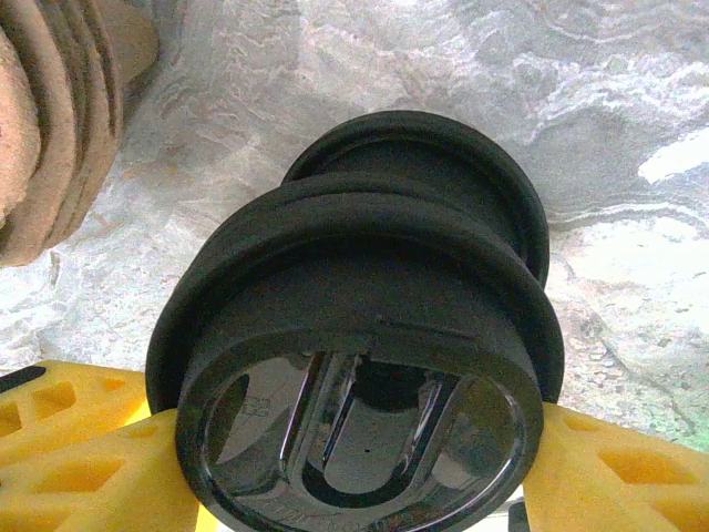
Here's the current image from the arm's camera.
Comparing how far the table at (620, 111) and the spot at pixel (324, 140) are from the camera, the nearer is the table at (620, 111).
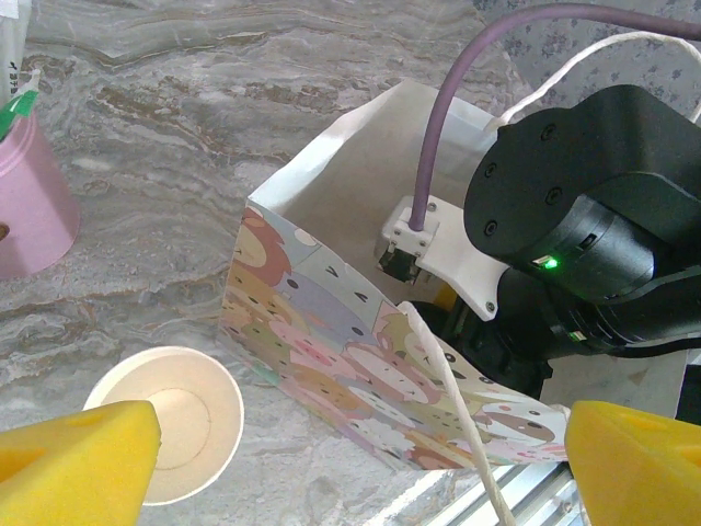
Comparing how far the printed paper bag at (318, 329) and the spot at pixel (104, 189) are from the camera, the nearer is the printed paper bag at (318, 329).
